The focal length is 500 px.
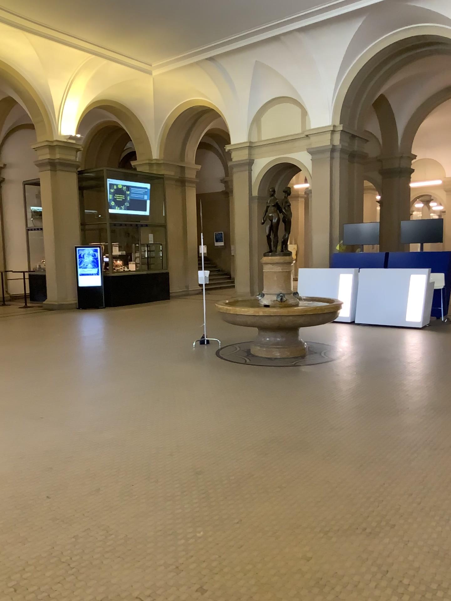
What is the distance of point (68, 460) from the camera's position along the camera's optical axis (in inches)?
151

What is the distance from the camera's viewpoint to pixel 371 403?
491 centimetres

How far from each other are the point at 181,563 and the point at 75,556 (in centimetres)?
57

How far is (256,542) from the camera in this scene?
2.72 m

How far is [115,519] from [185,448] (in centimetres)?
109

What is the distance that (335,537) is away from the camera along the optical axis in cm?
274

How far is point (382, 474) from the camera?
11.4 ft

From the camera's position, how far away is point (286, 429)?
172 inches

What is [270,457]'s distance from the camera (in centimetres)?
381

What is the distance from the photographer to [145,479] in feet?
11.5

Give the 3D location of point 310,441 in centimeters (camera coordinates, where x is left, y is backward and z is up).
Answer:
(-70, -410, -121)

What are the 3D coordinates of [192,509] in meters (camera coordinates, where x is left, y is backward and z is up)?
(0.20, -3.07, -1.33)

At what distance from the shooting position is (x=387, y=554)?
8.49 ft

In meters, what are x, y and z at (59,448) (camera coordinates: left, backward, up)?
(1.35, -4.05, -1.26)
